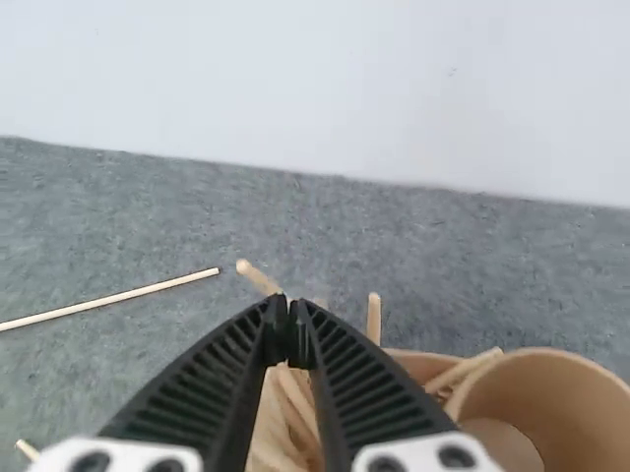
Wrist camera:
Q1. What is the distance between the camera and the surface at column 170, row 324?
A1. 14.1 in

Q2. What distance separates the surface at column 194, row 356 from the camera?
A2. 4.0 in

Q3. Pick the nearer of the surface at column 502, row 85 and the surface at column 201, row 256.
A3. The surface at column 502, row 85

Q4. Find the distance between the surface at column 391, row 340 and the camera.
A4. 14.2 in

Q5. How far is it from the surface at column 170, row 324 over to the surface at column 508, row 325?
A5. 10.9 in

